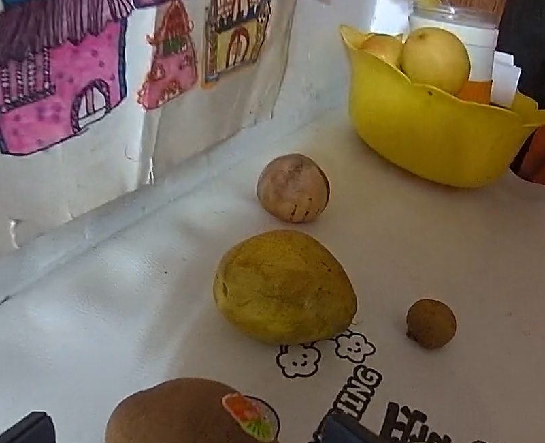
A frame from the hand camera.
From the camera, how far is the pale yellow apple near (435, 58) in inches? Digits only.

14.2

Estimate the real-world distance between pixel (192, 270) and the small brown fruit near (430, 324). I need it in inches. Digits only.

5.4

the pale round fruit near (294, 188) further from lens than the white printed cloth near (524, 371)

Yes.

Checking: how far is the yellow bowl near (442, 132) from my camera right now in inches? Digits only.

15.8

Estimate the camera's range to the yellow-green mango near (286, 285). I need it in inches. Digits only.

8.7

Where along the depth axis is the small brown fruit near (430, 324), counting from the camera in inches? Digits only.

10.5

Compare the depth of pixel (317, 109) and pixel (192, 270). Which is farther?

pixel (317, 109)

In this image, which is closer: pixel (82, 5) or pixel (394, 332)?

pixel (82, 5)

